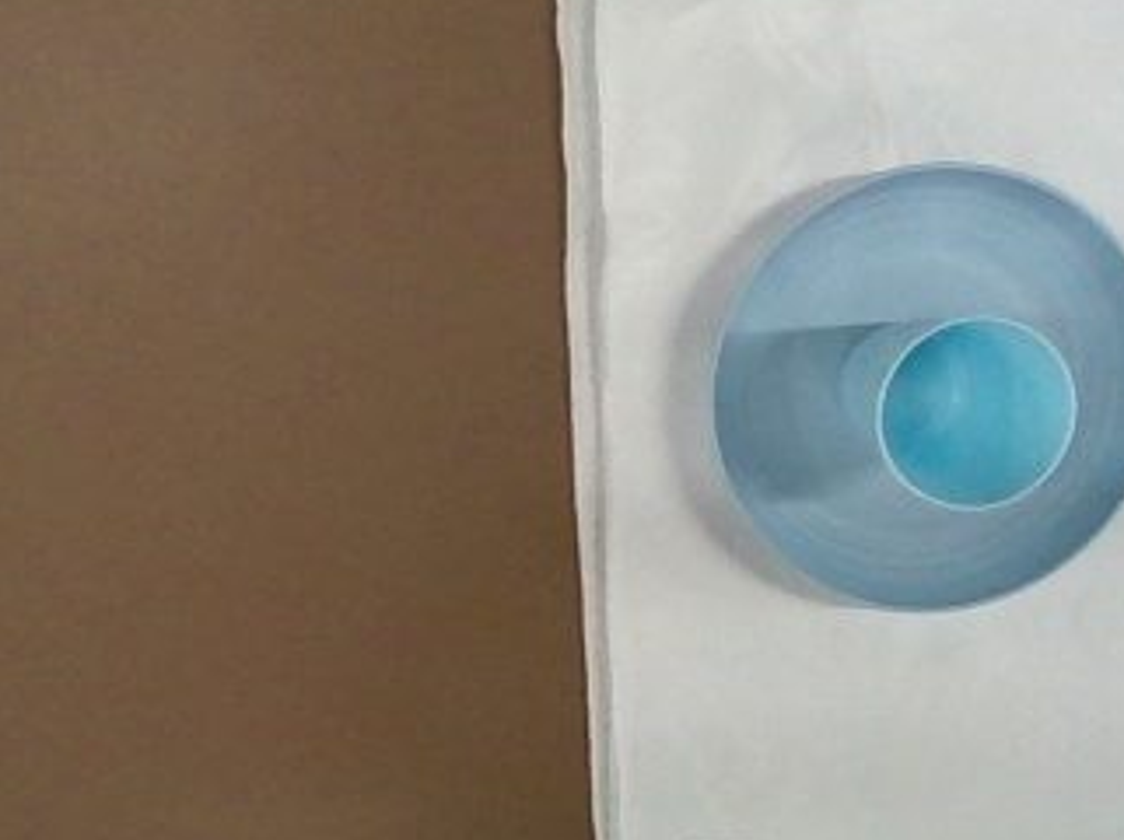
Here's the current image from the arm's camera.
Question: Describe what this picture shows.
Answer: A bright blue cup sits on a round dusty-blue plate on a white cloth, next to a plain brown surface.

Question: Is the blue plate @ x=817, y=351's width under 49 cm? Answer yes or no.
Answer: yes

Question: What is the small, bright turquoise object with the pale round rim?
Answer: A cup

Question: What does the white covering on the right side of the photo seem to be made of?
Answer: It seems to be made of fabric.

